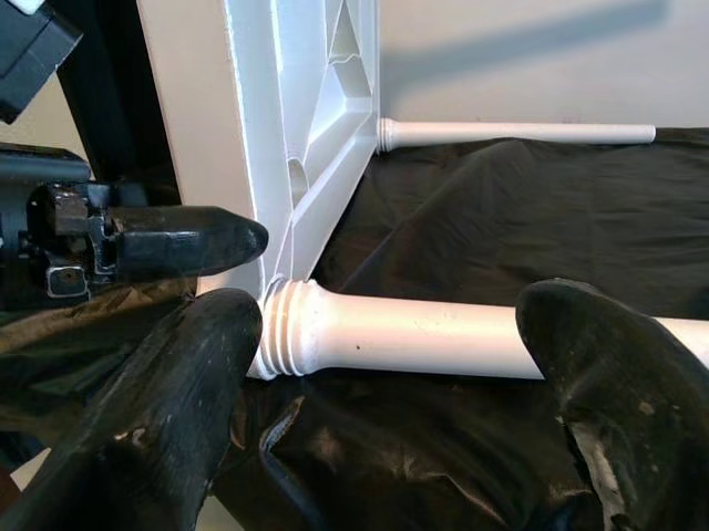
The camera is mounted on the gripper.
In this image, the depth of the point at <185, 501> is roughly 6.6 centimeters.
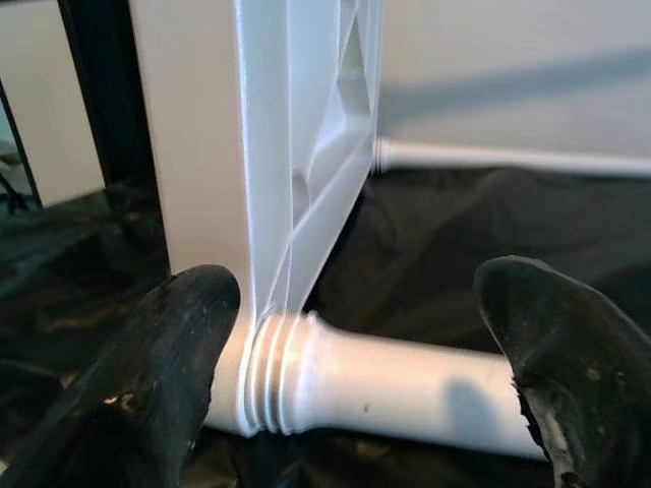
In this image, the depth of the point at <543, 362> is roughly 7.3 centimeters.
